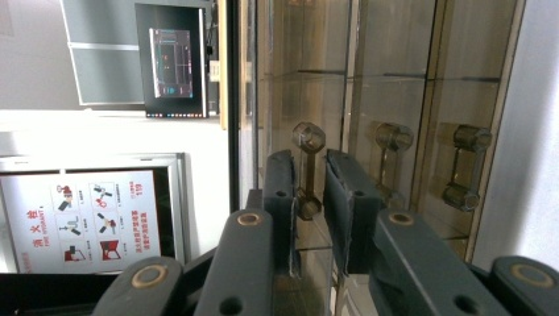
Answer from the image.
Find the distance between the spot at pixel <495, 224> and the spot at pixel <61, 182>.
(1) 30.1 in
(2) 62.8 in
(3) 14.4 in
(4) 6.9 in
(2)
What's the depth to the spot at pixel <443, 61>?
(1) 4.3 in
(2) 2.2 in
(1)
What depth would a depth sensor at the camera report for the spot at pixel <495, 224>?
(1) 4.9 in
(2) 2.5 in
(1)
